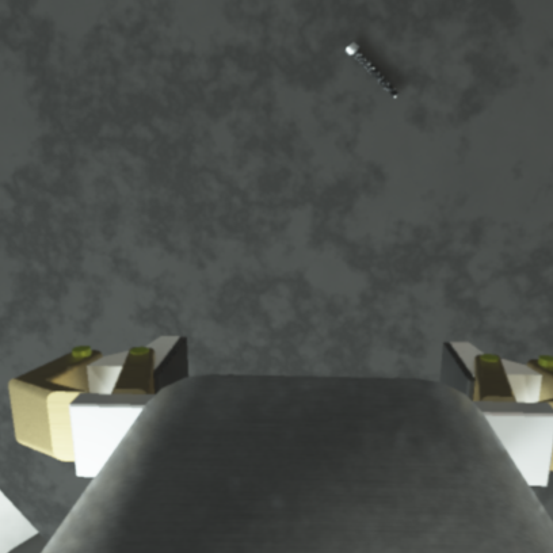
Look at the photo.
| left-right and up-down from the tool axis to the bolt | 1.0 inches right; 3.9 inches up |
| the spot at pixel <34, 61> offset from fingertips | 5.5 inches left; 4.1 inches up; 5.2 inches forward |
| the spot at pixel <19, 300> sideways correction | 6.7 inches left |
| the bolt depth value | 9.3 inches |
